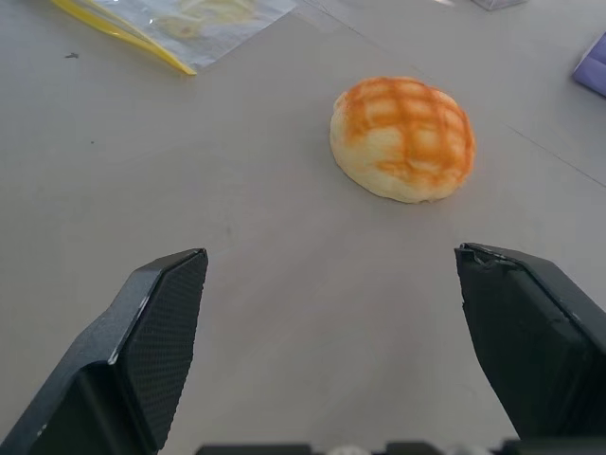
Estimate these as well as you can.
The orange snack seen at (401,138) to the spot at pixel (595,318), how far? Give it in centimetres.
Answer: About 16.9 cm
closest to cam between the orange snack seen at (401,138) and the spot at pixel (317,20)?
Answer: The orange snack seen at (401,138)
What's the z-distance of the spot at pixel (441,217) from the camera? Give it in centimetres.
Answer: About 22.4 cm
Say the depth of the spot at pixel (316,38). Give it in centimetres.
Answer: About 32.4 cm
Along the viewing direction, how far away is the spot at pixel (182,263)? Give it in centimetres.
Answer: About 8.4 cm
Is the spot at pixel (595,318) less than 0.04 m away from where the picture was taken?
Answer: No
